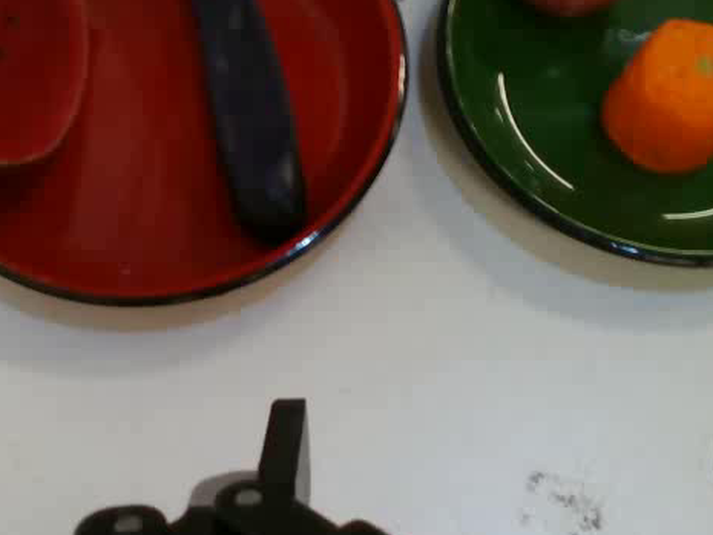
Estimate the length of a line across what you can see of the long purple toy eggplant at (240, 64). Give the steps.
Physical span ≈ 3.5 cm
Endpoints: (205, 72), (277, 56)
Span in pixels = sqrt((277 - 205)^2 + (72 - 56)^2) = 74 px
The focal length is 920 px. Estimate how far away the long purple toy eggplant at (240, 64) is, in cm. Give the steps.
Depth = focal length * physical span / span in pixels = 920 * 3.5 / 74 = 43.5 cm
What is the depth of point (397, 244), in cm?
44.3
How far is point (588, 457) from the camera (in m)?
0.41
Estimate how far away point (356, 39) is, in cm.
46.6
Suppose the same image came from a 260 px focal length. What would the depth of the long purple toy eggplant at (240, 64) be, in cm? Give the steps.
Depth = focal length * physical span / span in pixels = 260 * 3.5 / 74 = 12.3 cm
